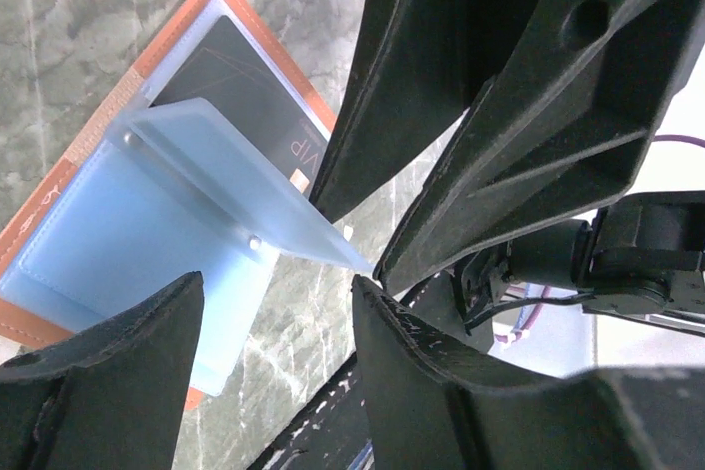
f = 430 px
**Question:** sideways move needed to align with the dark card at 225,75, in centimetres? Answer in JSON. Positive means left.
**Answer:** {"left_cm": 2.2}

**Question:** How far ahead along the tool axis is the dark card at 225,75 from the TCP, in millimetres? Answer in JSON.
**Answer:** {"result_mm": 79}

